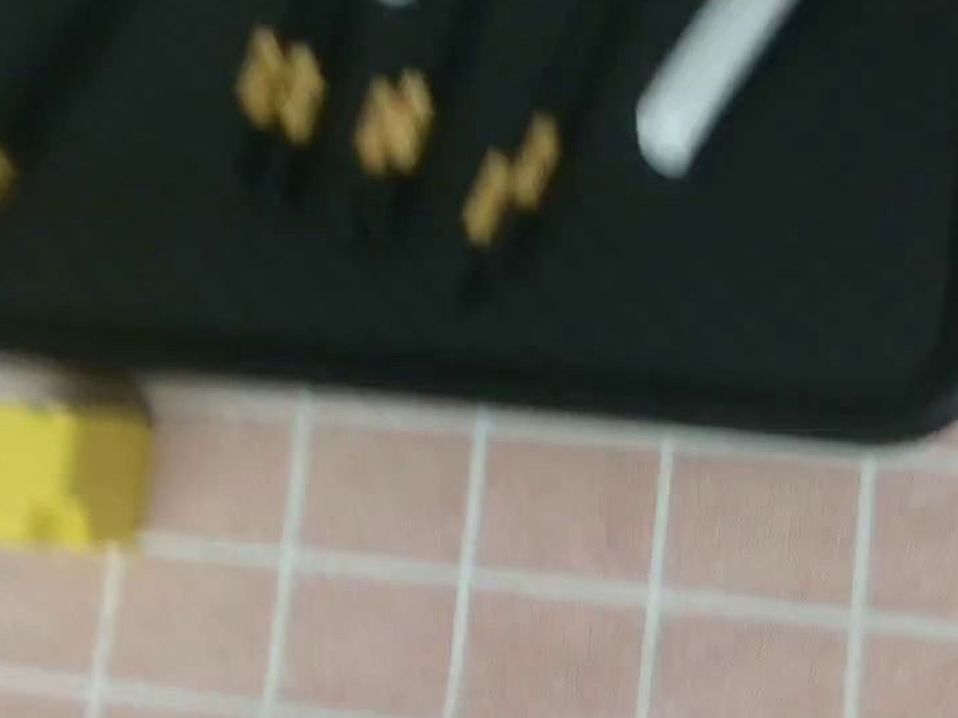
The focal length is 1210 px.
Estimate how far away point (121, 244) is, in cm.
33.5
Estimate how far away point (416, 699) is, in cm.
30.9
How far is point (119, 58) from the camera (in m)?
0.34
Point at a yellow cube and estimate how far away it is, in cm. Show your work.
Position in the image: (42, 472)
Edge pixels: (38, 547), (46, 405)
Apparent span = sqrt((46 - 38)^2 + (547 - 405)^2) = 142 px
Physical span: about 3.5 cm
Depth = focal length * physical span / apparent span = 1210 * 3.5 / 142 = 29.8 cm
